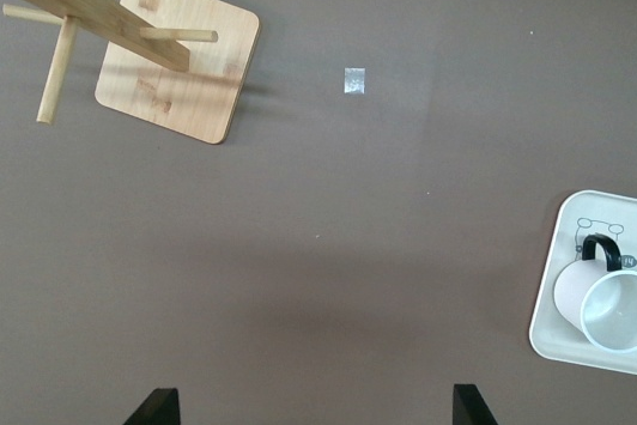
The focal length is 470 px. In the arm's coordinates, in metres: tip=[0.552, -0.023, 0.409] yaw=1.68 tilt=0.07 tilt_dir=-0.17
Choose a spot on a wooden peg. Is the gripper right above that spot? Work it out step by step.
Wooden peg: pixel (205, 36)
Going straight down, the gripper lands at: (346, 220)
Gap right in the image ~ -0.114 m
Gap up in the image ~ 0.184 m
Image right, in the arm's axes = (cos(yaw), sin(yaw)) = (cos(1.68), sin(1.68)) = (-0.109, 0.994)
Image up, in the arm's axes = (-sin(yaw), cos(yaw)) = (-0.994, -0.109)
Move = gap right * image right + gap up * image up = -0.114 * (-0.109, 0.994) + 0.184 * (-0.994, -0.109) = (-0.170, -0.133) m
Goal = tip + move = (0.552, -0.023) + (-0.170, -0.133) = (0.382, -0.156) m
Distance to move = sqrt((-0.170)**2 + (-0.133)**2) = 0.216 m
Lined up (within 0.02 m)? 0.216 >= 0.02, so no
